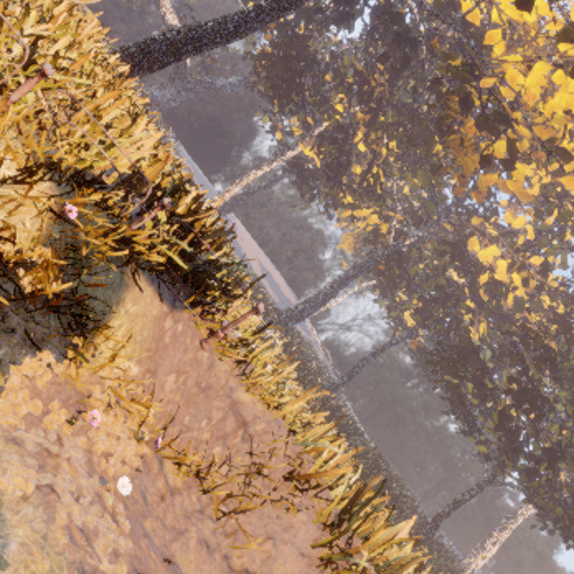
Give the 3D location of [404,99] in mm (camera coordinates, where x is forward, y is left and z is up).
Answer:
(41927, -9791, 15629)

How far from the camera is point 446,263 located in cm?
4156

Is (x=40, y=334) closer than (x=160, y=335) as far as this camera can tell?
Yes

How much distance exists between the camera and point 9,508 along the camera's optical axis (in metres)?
4.20

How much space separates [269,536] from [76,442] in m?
3.38

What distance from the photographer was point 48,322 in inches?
221

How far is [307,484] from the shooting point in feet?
28.3

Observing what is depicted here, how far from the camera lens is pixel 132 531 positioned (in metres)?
5.53

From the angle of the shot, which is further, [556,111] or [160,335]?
[556,111]

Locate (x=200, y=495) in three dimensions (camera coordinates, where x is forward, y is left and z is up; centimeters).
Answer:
(711, 109, -260)

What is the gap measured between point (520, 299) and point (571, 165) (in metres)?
24.1

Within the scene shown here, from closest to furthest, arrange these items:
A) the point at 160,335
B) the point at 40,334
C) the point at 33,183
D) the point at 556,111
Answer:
the point at 33,183 → the point at 40,334 → the point at 160,335 → the point at 556,111

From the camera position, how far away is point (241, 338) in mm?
8307

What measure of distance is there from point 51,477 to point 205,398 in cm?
308

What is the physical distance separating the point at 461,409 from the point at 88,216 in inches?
1286

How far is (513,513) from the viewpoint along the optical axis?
160ft

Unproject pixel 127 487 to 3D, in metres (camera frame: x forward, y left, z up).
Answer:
(5.34, 1.51, -1.87)

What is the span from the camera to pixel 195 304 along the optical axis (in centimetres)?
804

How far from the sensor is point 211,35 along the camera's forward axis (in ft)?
56.6

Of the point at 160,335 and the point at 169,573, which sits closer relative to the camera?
the point at 169,573

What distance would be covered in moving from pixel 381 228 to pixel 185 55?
3107cm

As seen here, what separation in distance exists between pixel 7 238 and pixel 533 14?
56.1 ft

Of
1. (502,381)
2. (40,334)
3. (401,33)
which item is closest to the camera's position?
(40,334)
